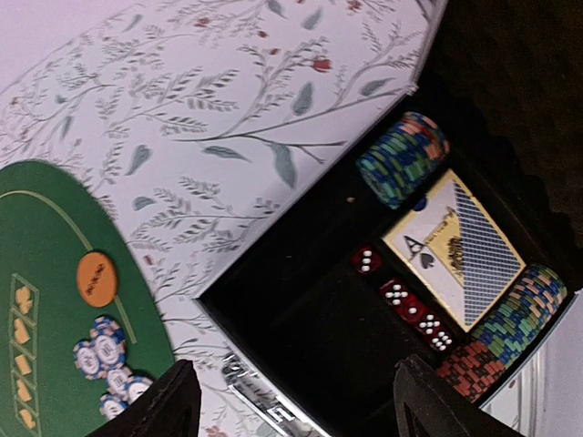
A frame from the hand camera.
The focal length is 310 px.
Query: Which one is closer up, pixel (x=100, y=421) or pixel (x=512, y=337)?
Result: pixel (x=512, y=337)
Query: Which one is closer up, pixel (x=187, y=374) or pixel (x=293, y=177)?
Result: pixel (x=187, y=374)
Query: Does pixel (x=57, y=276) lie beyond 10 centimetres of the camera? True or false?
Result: True
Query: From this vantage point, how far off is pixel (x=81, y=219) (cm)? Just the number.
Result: 24.5
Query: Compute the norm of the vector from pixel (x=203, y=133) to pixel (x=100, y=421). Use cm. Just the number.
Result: 30.4
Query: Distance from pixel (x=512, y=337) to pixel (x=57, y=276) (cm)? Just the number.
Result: 38.7
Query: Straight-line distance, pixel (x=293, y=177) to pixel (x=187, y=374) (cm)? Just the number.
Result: 16.2
